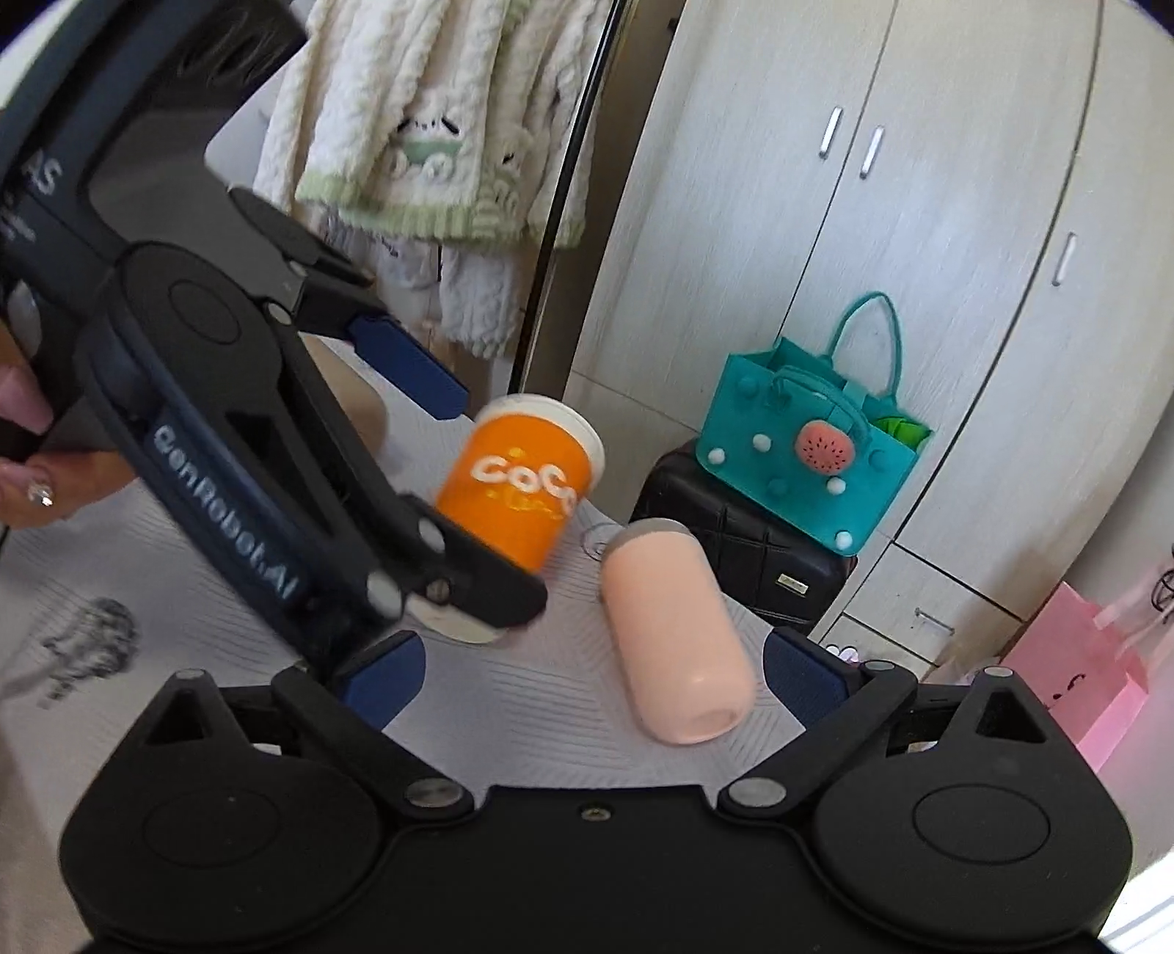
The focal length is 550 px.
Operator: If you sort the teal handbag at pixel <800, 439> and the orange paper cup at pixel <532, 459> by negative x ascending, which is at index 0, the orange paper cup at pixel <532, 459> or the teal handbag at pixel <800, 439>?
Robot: the teal handbag
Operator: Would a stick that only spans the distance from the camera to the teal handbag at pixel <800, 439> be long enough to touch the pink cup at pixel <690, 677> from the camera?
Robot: yes
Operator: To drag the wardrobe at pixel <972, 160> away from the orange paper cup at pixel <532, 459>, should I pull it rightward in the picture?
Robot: yes
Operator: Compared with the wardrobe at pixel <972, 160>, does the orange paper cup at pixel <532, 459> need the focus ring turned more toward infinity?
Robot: no
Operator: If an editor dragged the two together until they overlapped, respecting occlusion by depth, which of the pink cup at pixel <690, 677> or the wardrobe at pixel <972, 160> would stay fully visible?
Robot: the pink cup
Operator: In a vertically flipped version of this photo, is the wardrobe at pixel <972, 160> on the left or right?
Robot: right
